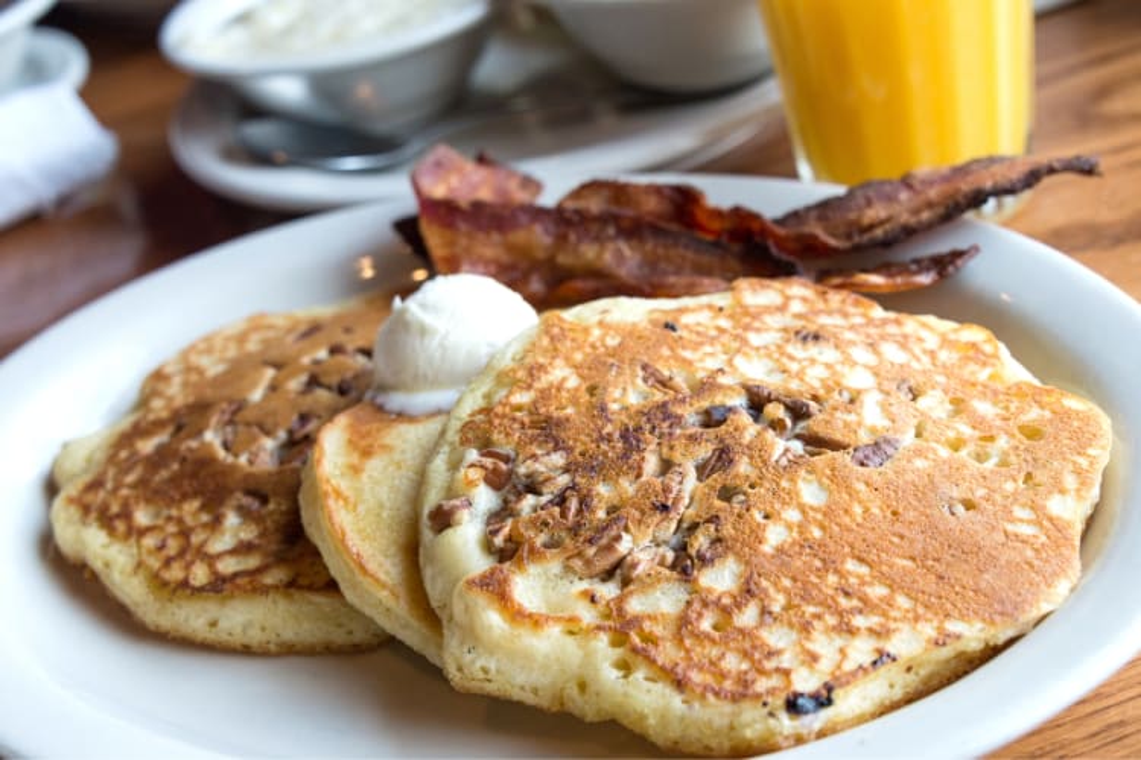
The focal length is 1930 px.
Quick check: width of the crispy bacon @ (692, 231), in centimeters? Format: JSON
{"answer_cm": 2.6}
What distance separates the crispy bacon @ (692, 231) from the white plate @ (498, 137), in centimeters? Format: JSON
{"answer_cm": 16.0}
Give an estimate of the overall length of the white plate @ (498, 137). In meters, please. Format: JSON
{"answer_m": 0.189}
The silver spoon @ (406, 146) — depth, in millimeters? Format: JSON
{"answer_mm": 611}
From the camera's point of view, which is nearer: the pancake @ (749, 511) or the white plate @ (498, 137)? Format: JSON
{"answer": "pancake"}
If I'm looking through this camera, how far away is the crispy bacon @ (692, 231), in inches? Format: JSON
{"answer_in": 18.9}
